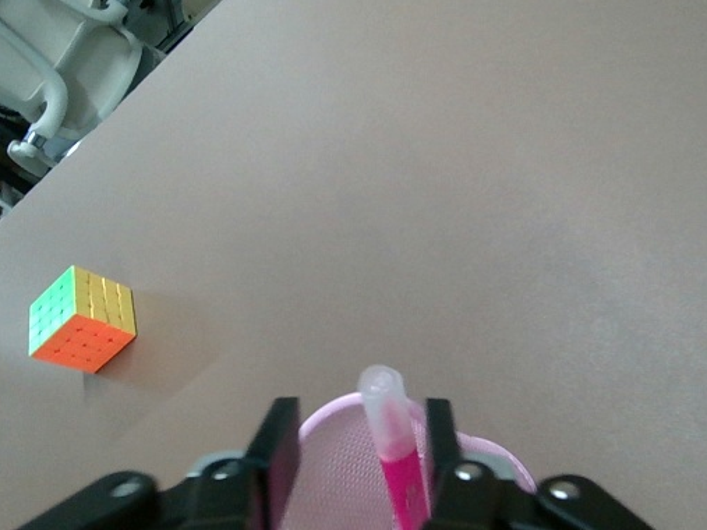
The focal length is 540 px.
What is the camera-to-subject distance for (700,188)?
0.257 metres

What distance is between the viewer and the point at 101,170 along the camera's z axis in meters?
0.677

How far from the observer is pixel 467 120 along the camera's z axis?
1.198ft

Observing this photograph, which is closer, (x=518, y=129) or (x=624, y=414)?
(x=624, y=414)

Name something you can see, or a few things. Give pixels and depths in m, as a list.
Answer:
- pink marker [392, 441]: 0.190 m
- pink cup [325, 498]: 0.240 m

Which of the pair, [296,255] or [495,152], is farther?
[296,255]

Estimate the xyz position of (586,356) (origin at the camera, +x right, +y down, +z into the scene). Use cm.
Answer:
(11.4, 4.5, 25.9)

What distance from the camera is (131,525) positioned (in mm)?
109

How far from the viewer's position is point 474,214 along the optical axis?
1.086ft

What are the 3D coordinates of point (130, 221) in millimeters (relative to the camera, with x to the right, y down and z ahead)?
(-233, -46, 581)

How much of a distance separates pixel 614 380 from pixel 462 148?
0.590ft

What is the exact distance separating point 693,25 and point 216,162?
16.02 inches

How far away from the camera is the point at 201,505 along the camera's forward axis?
107 millimetres

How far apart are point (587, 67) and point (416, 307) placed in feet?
0.608

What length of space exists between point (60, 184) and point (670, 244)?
2.377ft

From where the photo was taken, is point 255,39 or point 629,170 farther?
point 255,39

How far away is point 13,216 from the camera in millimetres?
782

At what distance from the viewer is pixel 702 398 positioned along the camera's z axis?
8.81 inches
